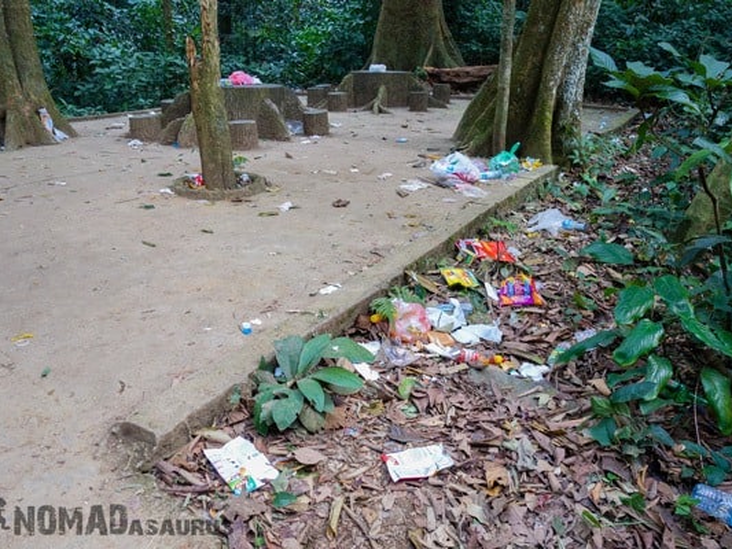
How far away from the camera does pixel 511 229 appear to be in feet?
15.8

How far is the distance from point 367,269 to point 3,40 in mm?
6638

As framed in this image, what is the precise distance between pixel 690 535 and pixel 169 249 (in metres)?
3.39

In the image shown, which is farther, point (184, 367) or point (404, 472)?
point (184, 367)

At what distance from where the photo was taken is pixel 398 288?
11.4 feet

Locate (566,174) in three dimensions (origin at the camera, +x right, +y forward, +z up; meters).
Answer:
(2.30, 6.66, 1.14)

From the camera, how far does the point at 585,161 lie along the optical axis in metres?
6.82

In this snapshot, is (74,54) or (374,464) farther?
(74,54)

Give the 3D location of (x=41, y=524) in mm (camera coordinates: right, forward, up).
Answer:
(-1010, 1849, -781)

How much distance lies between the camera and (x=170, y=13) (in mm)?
13998

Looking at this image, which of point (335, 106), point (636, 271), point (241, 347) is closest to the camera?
point (241, 347)

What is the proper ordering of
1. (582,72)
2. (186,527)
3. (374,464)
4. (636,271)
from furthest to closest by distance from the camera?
(582,72), (636,271), (374,464), (186,527)

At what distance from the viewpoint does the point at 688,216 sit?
4.02 meters

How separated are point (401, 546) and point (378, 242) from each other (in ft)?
8.30

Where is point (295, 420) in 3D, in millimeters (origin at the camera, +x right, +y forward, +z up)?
(-286, 2402, -598)

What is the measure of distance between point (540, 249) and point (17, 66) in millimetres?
7165

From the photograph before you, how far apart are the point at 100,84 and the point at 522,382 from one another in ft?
42.3

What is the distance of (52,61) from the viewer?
13.0 meters

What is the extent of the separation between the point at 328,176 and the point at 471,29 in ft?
35.7

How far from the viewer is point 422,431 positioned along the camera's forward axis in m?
2.45

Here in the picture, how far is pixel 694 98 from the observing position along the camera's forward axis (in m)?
2.33

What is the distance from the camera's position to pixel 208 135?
5.32 metres

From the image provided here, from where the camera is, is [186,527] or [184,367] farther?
[184,367]
